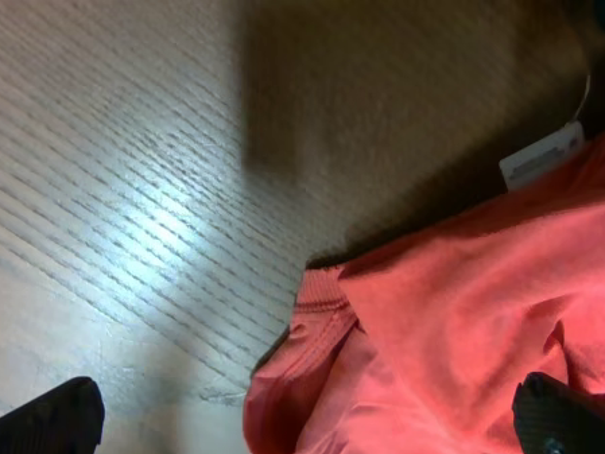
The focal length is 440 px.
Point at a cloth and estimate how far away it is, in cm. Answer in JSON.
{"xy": [567, 283], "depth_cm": 13.7}
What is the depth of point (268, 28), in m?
0.144
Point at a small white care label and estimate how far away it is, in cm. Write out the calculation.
Location: (543, 155)
Edges: (504, 178), (583, 134)
Span in the image = sqrt((583 - 504)^2 + (178 - 134)^2) = 90 px
Physical span ≈ 3.2 cm
Depth = focal length * physical span / span in the image = 440 * 3.2 / 90 = 15.6 cm
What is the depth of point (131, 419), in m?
0.205
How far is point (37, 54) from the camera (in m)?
0.144
